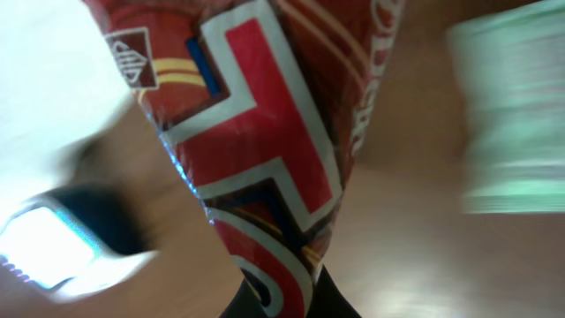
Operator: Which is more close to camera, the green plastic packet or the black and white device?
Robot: The green plastic packet.
